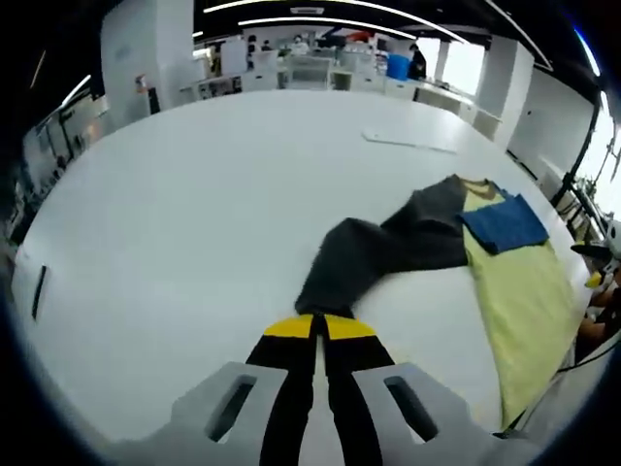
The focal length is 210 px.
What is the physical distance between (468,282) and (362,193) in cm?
19.5

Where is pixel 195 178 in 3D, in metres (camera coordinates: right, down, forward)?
(-0.217, -0.089, 0.311)

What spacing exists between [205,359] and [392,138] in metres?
0.543

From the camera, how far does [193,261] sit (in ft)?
0.676

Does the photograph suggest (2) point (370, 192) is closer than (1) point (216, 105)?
Yes

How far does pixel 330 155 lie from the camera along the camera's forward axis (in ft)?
1.203

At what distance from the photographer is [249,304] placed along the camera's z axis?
0.594 feet

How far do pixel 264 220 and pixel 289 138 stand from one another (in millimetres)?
244

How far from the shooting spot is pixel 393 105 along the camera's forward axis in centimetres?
71.1

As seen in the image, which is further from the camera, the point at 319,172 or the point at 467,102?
the point at 467,102

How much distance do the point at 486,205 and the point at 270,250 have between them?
393 mm

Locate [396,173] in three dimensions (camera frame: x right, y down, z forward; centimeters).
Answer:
(14.0, -9.9, 34.2)

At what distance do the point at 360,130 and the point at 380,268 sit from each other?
0.385 m

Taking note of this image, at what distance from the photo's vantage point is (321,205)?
276 mm

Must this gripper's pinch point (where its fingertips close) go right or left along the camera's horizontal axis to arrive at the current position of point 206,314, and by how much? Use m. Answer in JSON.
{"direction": "left", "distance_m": 0.108}

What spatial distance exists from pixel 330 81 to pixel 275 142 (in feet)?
6.367

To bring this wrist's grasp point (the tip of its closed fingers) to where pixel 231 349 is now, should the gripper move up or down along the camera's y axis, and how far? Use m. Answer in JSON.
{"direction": "down", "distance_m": 0.058}

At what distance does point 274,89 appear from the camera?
1781mm

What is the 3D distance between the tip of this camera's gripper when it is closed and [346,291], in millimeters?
60

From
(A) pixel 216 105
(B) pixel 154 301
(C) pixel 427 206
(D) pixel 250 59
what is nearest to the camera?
(B) pixel 154 301

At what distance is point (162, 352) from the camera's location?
0.132 metres

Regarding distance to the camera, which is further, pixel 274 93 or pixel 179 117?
pixel 274 93

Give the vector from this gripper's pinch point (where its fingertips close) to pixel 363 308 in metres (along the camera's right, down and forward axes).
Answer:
(0.046, 0.026, 0.060)

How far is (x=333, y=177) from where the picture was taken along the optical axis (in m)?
0.320

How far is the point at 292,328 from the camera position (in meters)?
0.095

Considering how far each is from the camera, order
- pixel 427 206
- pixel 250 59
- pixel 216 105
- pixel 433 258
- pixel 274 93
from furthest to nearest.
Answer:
pixel 250 59, pixel 274 93, pixel 216 105, pixel 427 206, pixel 433 258

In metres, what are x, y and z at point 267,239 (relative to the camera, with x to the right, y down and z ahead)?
(-0.059, 0.013, 0.234)
